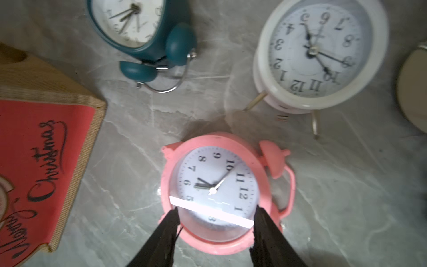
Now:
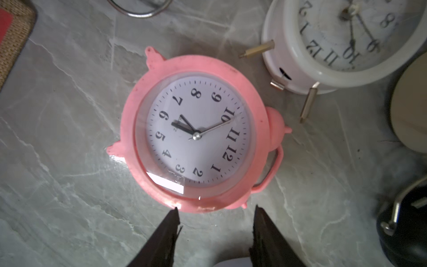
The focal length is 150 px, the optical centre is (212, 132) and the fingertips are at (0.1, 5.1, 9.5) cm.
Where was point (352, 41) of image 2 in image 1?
[325, 68]
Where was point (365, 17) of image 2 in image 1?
[327, 47]
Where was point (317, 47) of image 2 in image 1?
[299, 83]
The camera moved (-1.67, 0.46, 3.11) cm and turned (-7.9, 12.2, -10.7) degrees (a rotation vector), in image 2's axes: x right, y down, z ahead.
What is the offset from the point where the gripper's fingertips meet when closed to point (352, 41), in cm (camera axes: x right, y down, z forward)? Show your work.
In image 1: (325, 68)
Lens distortion: small
With the camera's turn undone = (325, 68) rotated by (7.9, -12.2, 10.7) degrees = (296, 71)
Disparity in x = 296 - 352 = -56 px
Pixels from centre = 296 - 212 = 84 px
Depth = (focal length * move right - pixels from centre * move ahead) / disparity = (150 * (-1.67) - 84 * 3.11) / (-56) = (-250.5 - 261.24) / (-56) = -511.74 / (-56) = 9.1 cm
Right of the camera: about 8.6 cm
Down from the camera: about -5.2 cm
Offset = (right, down, depth) - fingertips = (8.6, -5.2, 9.1) - (0.1, 5.1, 9.5) = (8.5, -10.3, -0.4) cm
Between the fingers? no
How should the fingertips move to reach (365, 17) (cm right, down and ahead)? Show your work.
In image 1: (327, 47)
Lens distortion: small
With the camera's turn undone = (327, 47) rotated by (7.9, -12.2, 10.7) degrees = (303, 51)
Disparity in x = 303 - 365 = -62 px
Pixels from centre = 303 - 212 = 91 px
Depth = (focal length * move right - pixels from centre * move ahead) / disparity = (150 * (-1.67) - 91 * 3.11) / (-62) = (-250.5 - 283.01) / (-62) = -533.51 / (-62) = 8.6 cm
Right of the camera: about 8.8 cm
Down from the camera: about -6.2 cm
Offset = (right, down, depth) - fingertips = (8.8, -6.2, 8.6) - (0.1, 5.1, 9.5) = (8.7, -11.3, -0.9) cm
Between the fingers? no
